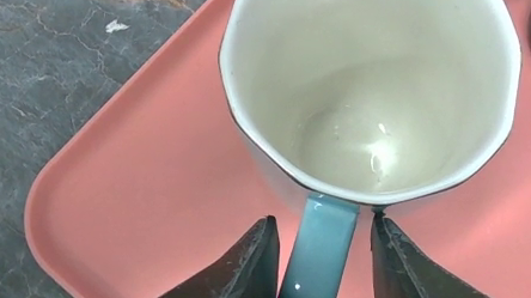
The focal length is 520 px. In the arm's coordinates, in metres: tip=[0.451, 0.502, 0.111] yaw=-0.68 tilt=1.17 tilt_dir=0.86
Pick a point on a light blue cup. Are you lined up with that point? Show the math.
Light blue cup: pixel (368, 48)
Spot straight below the gripper: (324, 228)
Offset right in the image ≈ 0.017 m
Offset up in the image ≈ 0.068 m
Image right, in the arm's axes = (cos(yaw), sin(yaw)) = (cos(-0.68), sin(-0.68)) = (0.778, -0.629)
Image up, in the arm's axes = (-sin(yaw), cos(yaw)) = (0.629, 0.778)
Move = offset right × image right + offset up × image up = 0.017 × (0.778, -0.629) + 0.068 × (0.629, 0.778) = (0.056, 0.042) m
Goal = tip + move = (0.451, 0.502) + (0.056, 0.042) = (0.507, 0.544) m
Distance to move = √(0.056² + 0.042²) = 0.070 m
Lined up (within 0.02 m)? 0.070 ≥ 0.02, so no
